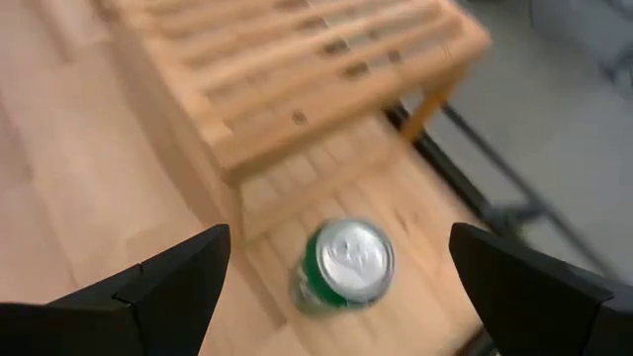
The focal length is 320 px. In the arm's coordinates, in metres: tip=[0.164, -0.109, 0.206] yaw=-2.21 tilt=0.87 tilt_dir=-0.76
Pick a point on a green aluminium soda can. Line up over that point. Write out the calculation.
Green aluminium soda can: pixel (341, 276)
Where the gripper would land: (292, 313)
Offset right in the image ~ 0.022 m
Offset up in the image ~ 0.009 m
Image right, in the arm's axes = (cos(yaw), sin(yaw)) = (cos(-2.21), sin(-2.21)) = (-0.597, -0.803)
Image up, in the arm's axes = (-sin(yaw), cos(yaw)) = (0.803, -0.597)
Move = offset right * image right + offset up * image up = 0.022 * (-0.597, -0.803) + 0.009 * (0.803, -0.597) = (-0.006, -0.023) m
Goal = tip + move = (0.164, -0.109) + (-0.006, -0.023) = (0.158, -0.132) m
Length of the move = sqrt((-0.006)**2 + (-0.023)**2) = 0.024 m
Lined up before the move (within 0.02 m)? 0.024 >= 0.02, so no
